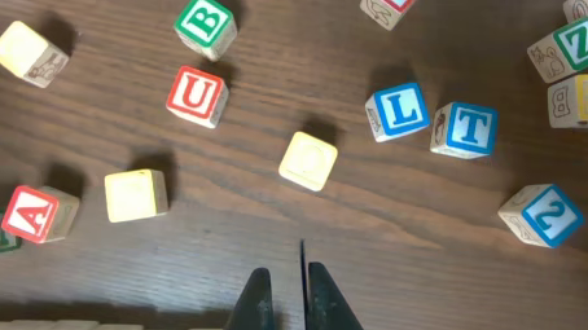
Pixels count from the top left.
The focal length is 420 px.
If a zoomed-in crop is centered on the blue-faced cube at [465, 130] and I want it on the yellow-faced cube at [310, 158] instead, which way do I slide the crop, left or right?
left
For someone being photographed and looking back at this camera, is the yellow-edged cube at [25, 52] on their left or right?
right
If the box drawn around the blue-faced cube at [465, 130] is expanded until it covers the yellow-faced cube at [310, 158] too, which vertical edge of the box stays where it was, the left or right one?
right
